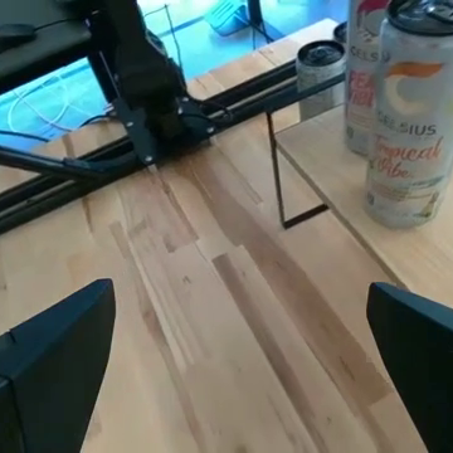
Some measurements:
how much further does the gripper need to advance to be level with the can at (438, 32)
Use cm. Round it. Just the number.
13

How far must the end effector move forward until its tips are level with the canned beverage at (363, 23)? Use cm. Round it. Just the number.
22

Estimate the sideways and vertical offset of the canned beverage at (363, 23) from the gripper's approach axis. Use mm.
93 right / 89 up

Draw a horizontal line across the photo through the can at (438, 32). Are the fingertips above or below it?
below

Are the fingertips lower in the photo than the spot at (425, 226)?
yes

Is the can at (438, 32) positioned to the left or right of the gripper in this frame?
right

